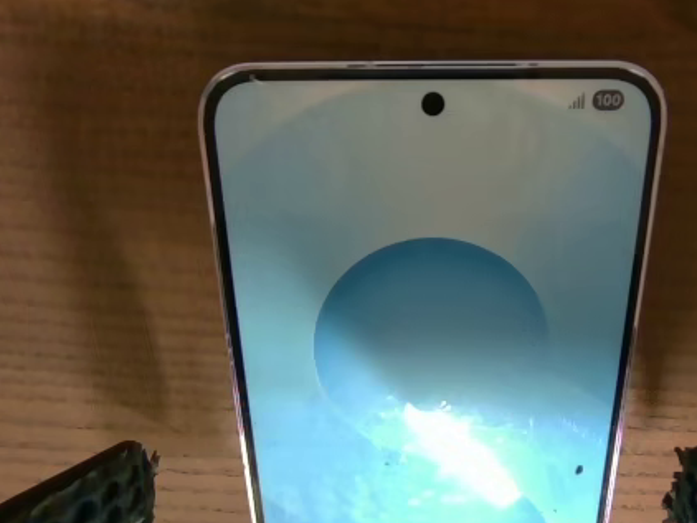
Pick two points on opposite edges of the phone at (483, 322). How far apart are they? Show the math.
Actual span: about 6.9 cm
Edges: (227, 322), (635, 322)
Apparent span = 635 - 227 = 408 px
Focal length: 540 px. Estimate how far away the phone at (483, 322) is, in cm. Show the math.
Distance from the camera = focal length * actual span / apparent span = 540 * 6.9 / 408 = 9.1 cm
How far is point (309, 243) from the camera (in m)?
0.09
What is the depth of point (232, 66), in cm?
7.9
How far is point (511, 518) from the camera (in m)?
0.10
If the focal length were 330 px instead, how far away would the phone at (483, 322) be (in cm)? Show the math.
Distance from the camera = focal length * actual span / apparent span = 330 * 6.9 / 408 = 5.6 cm
